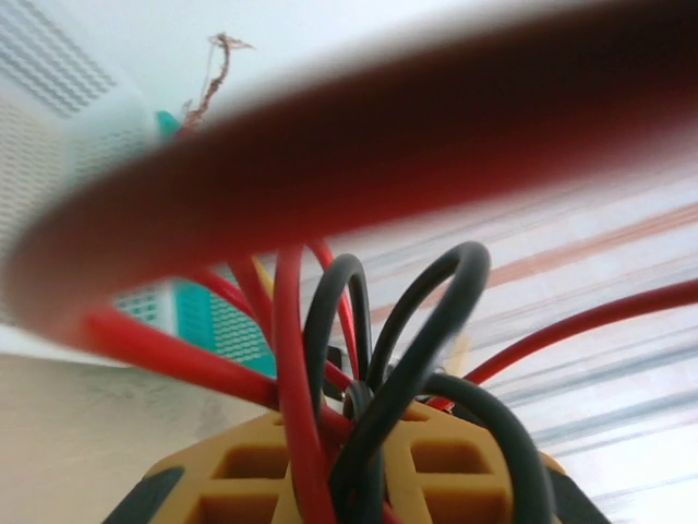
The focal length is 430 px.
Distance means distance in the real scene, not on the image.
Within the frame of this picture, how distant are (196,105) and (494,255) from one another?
614mm

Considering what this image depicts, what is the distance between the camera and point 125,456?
44.5 centimetres

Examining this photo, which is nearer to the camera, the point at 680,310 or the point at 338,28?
the point at 338,28

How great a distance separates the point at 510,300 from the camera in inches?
32.49

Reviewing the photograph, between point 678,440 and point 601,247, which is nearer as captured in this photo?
point 678,440

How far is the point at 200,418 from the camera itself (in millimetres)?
592

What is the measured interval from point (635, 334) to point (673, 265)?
0.487 ft

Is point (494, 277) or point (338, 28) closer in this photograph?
point (338, 28)

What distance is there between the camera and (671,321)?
0.746 m

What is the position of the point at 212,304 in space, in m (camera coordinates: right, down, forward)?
(-0.219, 0.074, 0.702)

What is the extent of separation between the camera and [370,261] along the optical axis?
0.920 meters

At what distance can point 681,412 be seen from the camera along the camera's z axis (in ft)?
2.312

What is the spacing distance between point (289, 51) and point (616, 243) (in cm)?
68.7

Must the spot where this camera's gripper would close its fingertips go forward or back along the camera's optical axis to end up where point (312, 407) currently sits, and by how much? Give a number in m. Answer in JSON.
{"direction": "back", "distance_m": 0.037}

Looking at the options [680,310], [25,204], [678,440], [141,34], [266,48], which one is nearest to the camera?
[25,204]

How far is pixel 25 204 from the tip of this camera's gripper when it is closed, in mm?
464

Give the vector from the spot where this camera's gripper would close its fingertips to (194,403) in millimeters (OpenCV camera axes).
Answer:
(-210, 166, 496)

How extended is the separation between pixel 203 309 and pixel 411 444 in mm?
663

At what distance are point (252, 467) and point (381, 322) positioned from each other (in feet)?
2.662

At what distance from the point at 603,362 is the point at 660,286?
177 mm

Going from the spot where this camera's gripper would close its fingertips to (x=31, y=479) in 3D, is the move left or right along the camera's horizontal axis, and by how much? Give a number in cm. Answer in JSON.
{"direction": "left", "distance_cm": 25.8}

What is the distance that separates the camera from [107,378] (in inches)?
17.96

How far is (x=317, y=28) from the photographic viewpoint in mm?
586

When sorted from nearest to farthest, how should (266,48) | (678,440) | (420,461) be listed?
(420,461) < (266,48) < (678,440)

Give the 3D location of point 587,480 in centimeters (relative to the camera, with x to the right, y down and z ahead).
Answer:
(40.9, 37.3, 70.9)

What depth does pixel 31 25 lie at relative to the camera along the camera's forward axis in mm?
411

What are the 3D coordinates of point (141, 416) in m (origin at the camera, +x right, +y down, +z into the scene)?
(-0.234, 0.181, 0.486)
